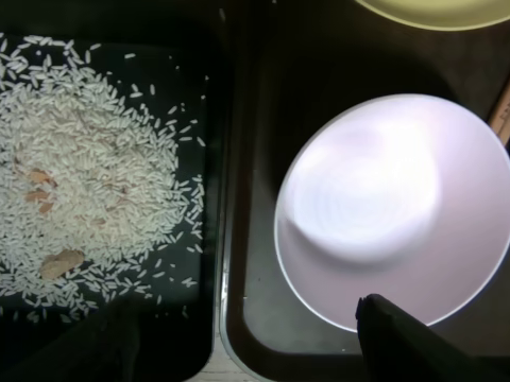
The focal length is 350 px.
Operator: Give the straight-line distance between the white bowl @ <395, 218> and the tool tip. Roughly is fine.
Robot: 15 centimeters.
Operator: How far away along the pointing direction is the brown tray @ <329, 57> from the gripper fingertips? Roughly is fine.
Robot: 13 centimeters.
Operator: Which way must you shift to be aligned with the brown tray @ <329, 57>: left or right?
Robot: Right.
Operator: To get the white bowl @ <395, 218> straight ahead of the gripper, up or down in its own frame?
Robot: Down.
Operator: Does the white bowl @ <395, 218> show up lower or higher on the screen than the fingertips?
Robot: Higher.
